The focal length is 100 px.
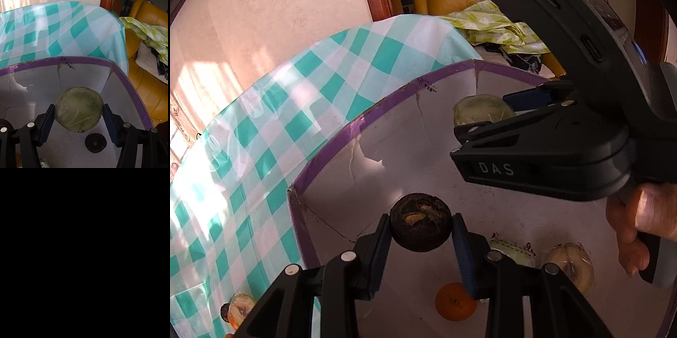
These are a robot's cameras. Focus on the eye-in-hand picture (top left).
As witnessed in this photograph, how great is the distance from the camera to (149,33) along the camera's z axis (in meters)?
0.588

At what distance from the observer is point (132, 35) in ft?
2.284

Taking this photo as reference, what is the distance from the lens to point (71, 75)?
0.537ft

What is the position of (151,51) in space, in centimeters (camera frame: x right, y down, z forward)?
(64.7, -30.4, 73.0)

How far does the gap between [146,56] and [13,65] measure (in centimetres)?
87.2

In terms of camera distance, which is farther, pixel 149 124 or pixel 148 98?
pixel 148 98

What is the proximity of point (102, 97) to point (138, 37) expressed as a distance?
87.0 centimetres

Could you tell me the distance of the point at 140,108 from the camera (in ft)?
0.350

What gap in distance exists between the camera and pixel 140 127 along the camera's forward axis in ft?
0.344

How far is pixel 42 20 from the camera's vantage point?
0.326m

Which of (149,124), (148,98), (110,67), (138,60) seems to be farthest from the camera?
(138,60)

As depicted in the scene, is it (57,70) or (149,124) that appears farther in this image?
(57,70)

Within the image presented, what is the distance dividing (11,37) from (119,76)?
18.69 inches

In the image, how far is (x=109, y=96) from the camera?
17.8 cm

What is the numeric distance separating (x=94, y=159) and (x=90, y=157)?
0.010m

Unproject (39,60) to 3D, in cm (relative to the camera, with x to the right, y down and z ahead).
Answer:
(-6.5, -3.4, 12.8)

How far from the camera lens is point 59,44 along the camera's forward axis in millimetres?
270

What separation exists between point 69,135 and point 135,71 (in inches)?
24.52

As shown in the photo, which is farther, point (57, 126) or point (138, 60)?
point (138, 60)

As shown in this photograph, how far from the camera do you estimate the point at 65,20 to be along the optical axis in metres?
0.297

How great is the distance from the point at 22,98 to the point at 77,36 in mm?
195

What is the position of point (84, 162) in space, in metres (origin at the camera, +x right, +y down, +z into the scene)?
(0.002, 0.155, 0.147)

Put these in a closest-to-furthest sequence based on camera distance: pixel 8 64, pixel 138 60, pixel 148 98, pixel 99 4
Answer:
1. pixel 8 64
2. pixel 99 4
3. pixel 148 98
4. pixel 138 60
